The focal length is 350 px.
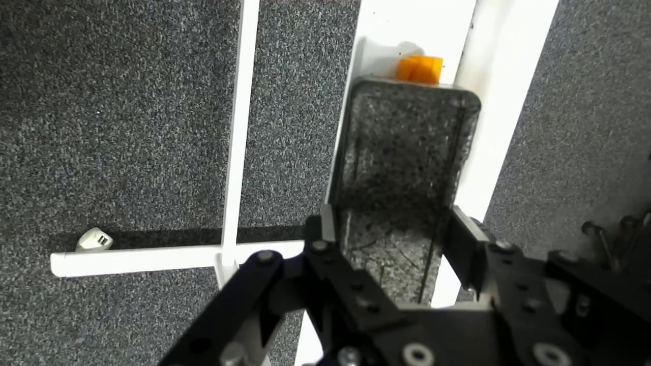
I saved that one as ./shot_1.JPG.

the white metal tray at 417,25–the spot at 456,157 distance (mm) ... 65
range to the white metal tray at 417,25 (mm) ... 162
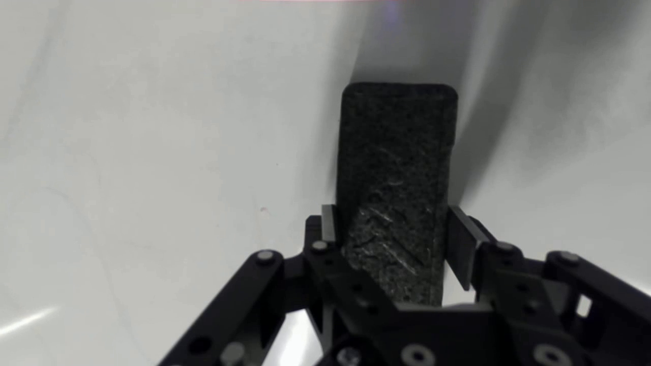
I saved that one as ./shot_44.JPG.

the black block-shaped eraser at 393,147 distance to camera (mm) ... 152
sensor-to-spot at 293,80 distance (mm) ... 172
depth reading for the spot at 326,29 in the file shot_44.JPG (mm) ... 165
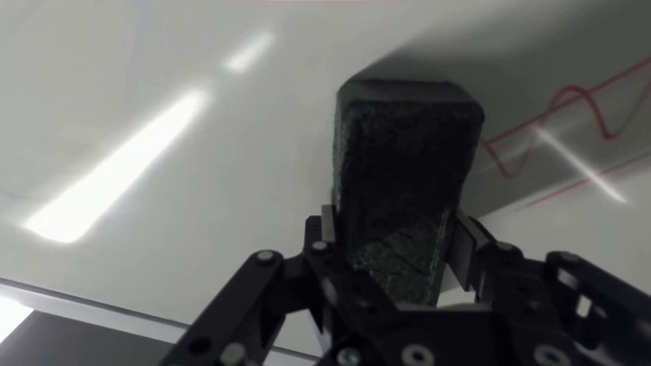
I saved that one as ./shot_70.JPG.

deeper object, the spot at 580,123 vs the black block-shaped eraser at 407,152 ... spot at 580,123
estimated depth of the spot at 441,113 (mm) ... 122
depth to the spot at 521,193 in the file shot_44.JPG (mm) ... 176
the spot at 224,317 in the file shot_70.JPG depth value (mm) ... 94
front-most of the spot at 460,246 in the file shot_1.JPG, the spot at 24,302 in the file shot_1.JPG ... spot at 460,246 in the file shot_1.JPG
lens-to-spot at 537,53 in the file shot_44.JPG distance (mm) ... 162
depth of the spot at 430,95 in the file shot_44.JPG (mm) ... 148
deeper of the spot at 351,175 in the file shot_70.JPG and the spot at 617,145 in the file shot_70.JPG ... spot at 617,145 in the file shot_70.JPG
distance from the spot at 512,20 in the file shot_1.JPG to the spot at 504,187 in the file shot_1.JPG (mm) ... 1462
